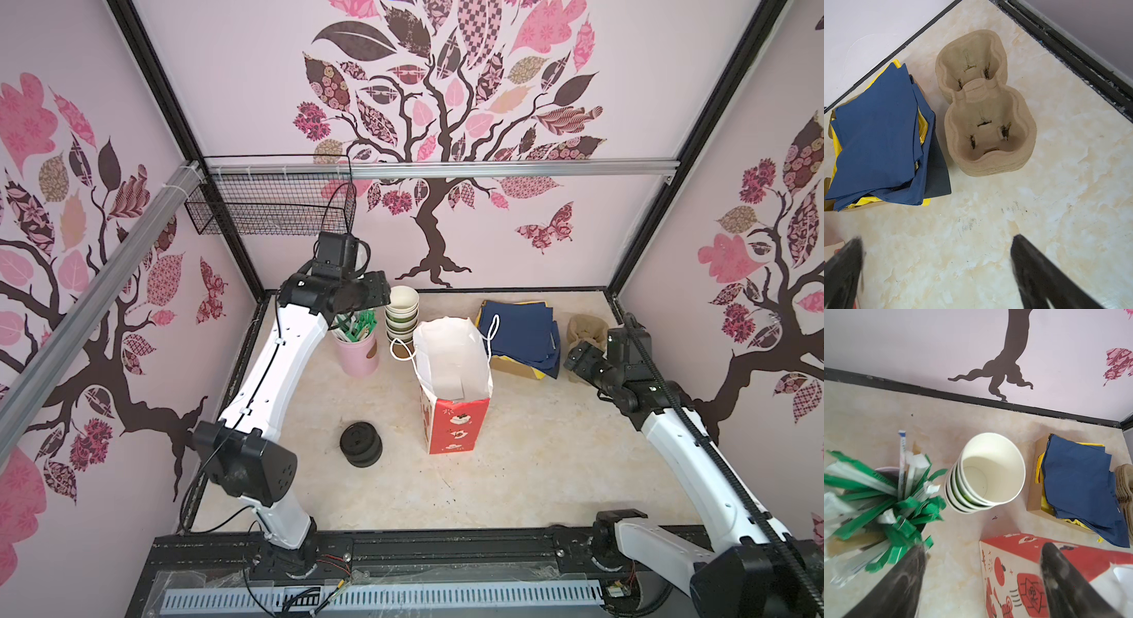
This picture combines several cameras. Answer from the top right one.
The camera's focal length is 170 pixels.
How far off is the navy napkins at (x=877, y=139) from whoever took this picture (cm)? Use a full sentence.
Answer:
In camera coordinates, the navy napkins at (x=877, y=139) has a depth of 28.9 centimetres.
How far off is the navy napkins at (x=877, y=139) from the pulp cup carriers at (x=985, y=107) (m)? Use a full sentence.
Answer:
The pulp cup carriers at (x=985, y=107) and the navy napkins at (x=877, y=139) are 0.200 metres apart.
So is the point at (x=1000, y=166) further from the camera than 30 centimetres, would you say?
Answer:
No.
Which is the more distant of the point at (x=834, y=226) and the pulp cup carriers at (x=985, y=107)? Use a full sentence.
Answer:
Of the point at (x=834, y=226) and the pulp cup carriers at (x=985, y=107), the camera is farther from the point at (x=834, y=226).
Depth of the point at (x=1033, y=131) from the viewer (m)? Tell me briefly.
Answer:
The depth of the point at (x=1033, y=131) is 0.218 metres.
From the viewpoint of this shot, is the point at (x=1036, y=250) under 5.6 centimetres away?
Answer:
No.
